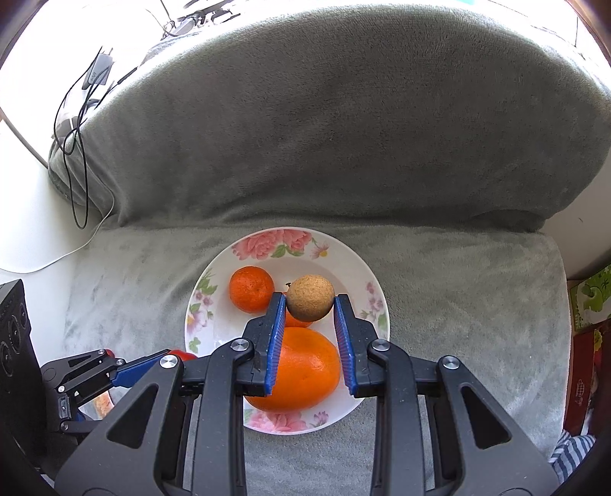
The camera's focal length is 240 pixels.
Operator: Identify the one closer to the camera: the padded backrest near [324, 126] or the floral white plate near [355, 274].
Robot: The padded backrest.
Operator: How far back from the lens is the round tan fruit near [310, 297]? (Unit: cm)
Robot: 11.2 centimeters.
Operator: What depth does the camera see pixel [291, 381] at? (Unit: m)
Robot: 0.124 meters.
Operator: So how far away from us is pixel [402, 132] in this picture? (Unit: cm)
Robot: 14.2 centimeters.
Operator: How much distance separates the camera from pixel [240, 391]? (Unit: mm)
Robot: 62 millimeters.
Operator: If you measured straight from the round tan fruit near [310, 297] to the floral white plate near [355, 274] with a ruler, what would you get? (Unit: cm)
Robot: 8.0 centimeters.
